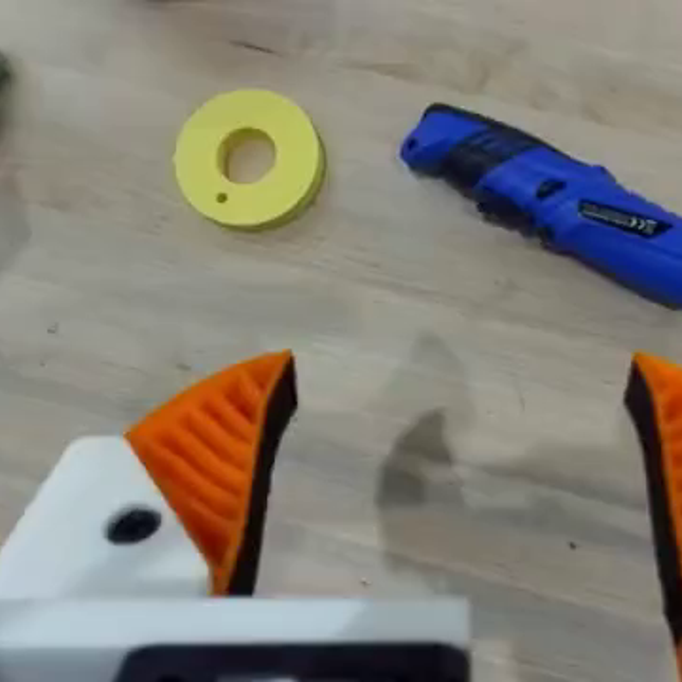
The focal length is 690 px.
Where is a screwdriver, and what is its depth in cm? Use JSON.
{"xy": [574, 205], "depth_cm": 38.7}
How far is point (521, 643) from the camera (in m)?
0.388
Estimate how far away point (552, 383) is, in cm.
41.2
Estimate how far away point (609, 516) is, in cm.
39.8
